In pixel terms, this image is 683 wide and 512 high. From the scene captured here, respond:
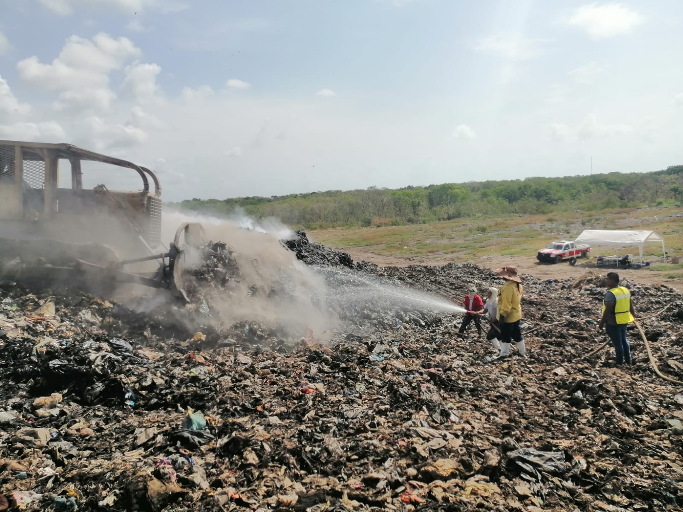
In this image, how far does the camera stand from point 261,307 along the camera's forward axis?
992 centimetres

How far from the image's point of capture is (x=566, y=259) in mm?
26688

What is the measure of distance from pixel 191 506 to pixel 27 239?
6221mm

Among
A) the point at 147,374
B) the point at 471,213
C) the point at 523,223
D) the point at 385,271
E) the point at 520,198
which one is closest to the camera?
the point at 147,374

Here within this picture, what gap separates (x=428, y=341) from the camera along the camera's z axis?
30.4ft

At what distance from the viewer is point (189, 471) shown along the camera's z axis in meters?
3.72

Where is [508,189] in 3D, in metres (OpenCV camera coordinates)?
(27.26, -10.93, 75.56)

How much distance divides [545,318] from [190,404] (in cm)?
977

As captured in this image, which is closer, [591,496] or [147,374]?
[591,496]

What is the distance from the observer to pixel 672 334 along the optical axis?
9477 millimetres

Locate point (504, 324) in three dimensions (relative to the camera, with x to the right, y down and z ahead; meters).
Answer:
(2.77, 1.16, 7.84)

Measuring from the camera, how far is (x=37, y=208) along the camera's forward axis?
8.05 meters

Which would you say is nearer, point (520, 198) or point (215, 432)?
point (215, 432)

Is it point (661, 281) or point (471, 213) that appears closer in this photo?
point (661, 281)

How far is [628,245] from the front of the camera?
2412 centimetres

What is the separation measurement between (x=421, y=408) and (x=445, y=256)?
28.8m

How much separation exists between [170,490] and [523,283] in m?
18.5

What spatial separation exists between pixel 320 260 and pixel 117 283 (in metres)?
8.99

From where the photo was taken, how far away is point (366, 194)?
239 feet

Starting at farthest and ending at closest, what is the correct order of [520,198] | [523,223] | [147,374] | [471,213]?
[520,198] → [471,213] → [523,223] → [147,374]

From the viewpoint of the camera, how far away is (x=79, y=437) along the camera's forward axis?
4.29m

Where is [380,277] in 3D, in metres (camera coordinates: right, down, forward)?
(1.41, 0.77, 16.48)

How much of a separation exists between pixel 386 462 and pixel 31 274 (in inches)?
265
